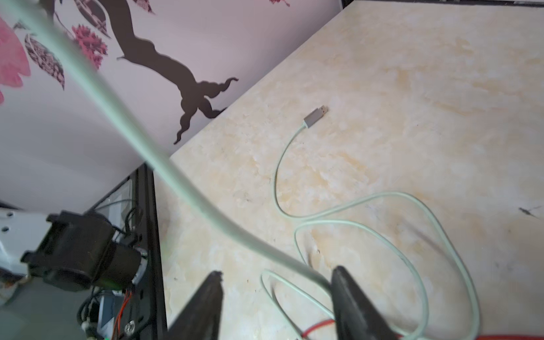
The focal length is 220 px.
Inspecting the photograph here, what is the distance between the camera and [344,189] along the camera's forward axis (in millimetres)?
312

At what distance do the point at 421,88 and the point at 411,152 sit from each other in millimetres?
117

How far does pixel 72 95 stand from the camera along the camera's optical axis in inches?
19.45

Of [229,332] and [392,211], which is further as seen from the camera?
[229,332]

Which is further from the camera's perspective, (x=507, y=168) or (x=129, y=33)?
(x=129, y=33)

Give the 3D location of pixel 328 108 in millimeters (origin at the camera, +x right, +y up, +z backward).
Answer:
(105, 110, -410)

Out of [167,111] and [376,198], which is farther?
[167,111]

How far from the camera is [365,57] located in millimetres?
437

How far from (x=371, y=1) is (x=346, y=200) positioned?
529 millimetres

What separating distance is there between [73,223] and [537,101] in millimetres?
608

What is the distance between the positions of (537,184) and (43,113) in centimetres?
81.9

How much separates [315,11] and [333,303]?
0.723 metres

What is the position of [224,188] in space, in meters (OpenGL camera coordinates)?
(-0.090, -0.030, -0.430)

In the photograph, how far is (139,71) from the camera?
0.522 meters

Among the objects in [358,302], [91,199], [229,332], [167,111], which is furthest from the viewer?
[91,199]

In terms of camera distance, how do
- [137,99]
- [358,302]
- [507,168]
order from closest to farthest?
[358,302]
[507,168]
[137,99]

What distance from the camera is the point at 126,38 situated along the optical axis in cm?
47.9

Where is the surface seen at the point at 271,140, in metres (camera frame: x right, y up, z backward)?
(-0.002, 0.056, -0.437)

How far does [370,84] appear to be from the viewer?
0.391m

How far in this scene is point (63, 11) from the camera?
41.5cm

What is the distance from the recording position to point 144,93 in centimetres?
55.2

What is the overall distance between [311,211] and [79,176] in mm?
622

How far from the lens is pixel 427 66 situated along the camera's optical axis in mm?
352
